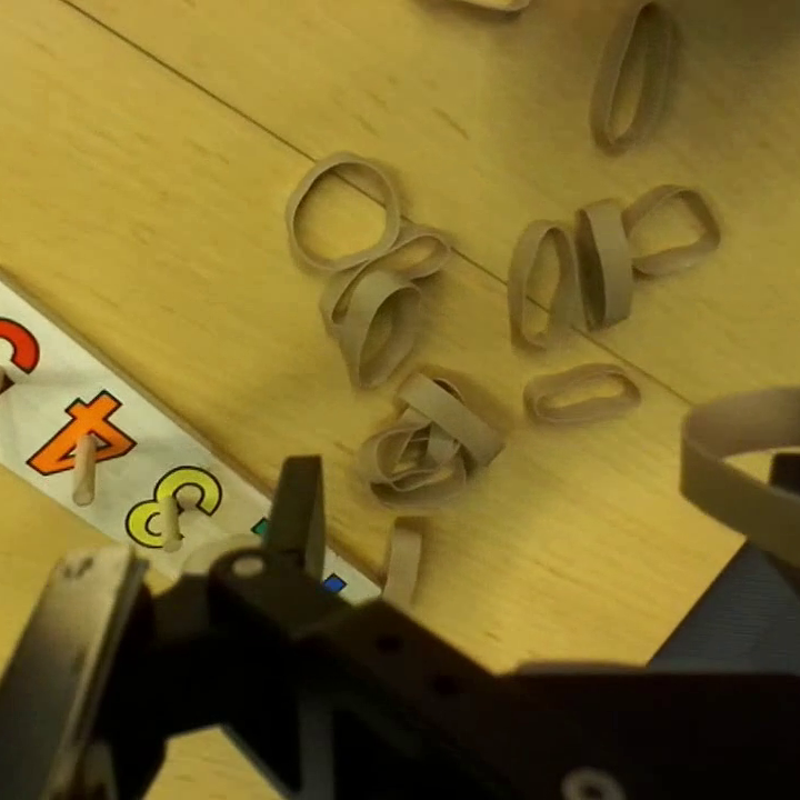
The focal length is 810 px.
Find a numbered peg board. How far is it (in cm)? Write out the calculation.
Pixel: (71, 396)
Endpoints: (40, 491), (132, 381)
Apparent span = √((132 − 40)² + (491 − 381)²) = 143 px
Physical span ≈ 5.5 cm
Depth = focal length × physical span / apparent span = 810 × 5.5 / 143 = 31.2 cm
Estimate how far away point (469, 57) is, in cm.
29.6
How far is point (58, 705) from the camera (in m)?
0.09
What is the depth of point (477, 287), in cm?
33.5
